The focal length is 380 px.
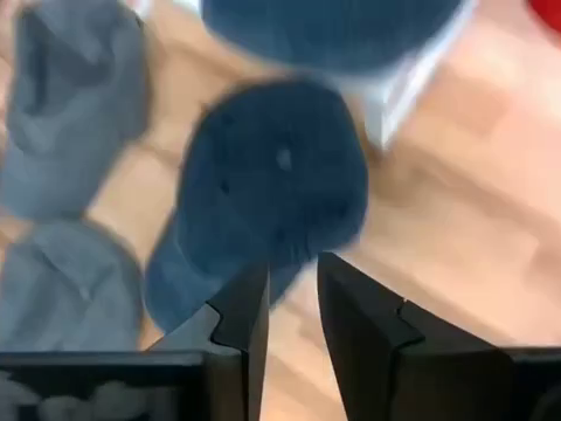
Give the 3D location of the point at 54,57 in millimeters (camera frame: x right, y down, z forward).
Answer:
(-258, -174, 417)

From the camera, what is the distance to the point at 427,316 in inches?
2.76

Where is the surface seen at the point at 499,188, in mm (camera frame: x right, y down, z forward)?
(183, -18, 325)

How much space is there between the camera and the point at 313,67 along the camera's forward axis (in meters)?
0.208

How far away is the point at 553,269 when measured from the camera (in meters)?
0.313

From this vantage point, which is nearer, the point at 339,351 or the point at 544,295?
the point at 339,351

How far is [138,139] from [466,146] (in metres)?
0.331

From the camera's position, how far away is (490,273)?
325 mm

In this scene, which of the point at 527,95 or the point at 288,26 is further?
the point at 527,95

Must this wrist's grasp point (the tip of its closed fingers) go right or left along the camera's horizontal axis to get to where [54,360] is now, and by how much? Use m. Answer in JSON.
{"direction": "left", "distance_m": 0.026}

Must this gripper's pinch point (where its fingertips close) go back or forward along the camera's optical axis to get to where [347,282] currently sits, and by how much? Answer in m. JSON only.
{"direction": "back", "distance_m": 0.024}

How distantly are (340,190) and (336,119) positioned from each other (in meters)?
0.067

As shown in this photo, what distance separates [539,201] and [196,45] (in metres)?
0.356

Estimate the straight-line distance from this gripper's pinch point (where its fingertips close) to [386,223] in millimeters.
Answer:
254

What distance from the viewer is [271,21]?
0.212 metres

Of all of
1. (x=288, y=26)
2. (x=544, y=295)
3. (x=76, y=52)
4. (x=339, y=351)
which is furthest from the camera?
(x=76, y=52)

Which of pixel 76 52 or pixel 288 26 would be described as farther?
pixel 76 52

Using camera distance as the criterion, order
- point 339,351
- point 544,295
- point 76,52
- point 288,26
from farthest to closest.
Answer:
point 76,52 > point 544,295 > point 288,26 > point 339,351

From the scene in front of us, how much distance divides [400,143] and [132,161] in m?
0.282

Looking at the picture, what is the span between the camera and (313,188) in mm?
363

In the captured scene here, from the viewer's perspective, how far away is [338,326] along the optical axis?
88 mm

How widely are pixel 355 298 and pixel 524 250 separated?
30.4 centimetres

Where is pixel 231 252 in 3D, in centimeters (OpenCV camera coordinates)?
(-4.7, 3.9, 36.0)

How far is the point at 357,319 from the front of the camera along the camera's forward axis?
7.6 centimetres

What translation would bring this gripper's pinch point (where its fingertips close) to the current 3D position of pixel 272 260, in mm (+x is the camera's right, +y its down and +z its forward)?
(-13, 28, 246)

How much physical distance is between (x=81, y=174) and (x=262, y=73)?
0.226 meters

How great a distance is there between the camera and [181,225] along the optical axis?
365 millimetres
